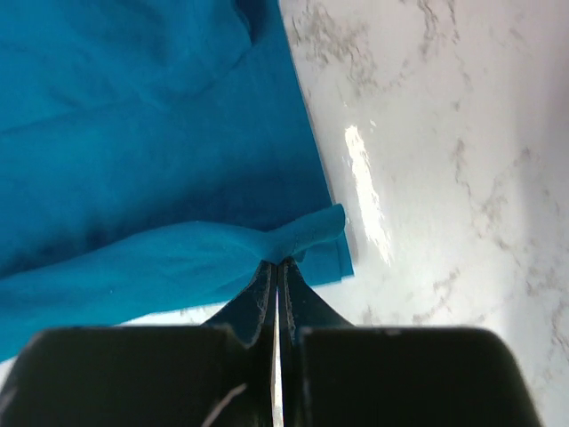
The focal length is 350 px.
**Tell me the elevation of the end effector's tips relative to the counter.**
Approximately 4.1 cm

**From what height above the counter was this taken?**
Approximately 17.2 cm

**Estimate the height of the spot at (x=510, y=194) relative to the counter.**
Approximately 0.0 cm

